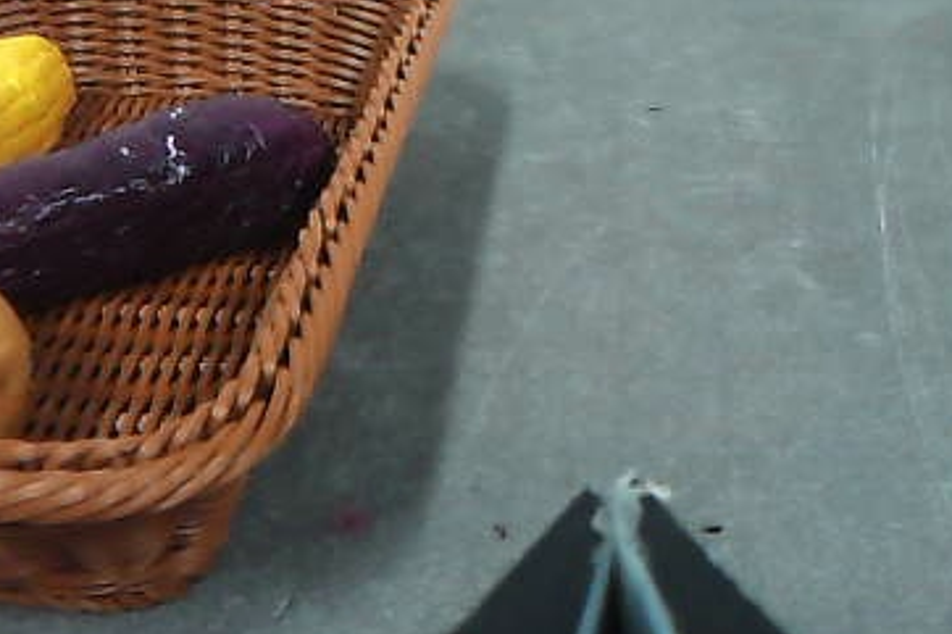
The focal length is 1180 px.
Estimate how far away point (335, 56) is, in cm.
43.5
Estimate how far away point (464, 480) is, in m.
0.302
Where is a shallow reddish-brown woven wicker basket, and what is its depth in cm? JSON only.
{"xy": [172, 382], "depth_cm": 31.0}
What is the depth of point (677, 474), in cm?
31.0
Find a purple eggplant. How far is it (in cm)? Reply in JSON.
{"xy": [182, 185], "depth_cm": 32.6}
